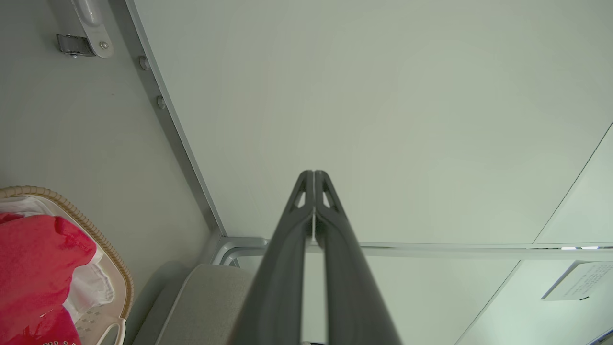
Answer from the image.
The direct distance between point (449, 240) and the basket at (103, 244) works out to 94.9 centimetres.
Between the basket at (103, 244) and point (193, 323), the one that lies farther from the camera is point (193, 323).
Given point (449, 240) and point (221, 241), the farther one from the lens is point (221, 241).
